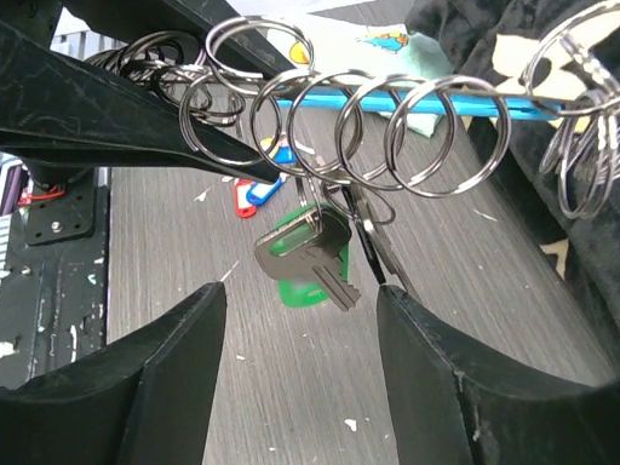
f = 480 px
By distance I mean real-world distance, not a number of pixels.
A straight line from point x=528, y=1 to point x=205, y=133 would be 39 centimeters long.
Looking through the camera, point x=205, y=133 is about 13 centimeters away.
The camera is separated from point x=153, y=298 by 44 centimeters.
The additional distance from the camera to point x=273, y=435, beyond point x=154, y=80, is 24 centimeters.
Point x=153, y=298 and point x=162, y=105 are 36 centimeters apart.
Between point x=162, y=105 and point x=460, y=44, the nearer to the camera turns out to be point x=162, y=105.
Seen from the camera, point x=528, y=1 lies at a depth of 41 centimeters.
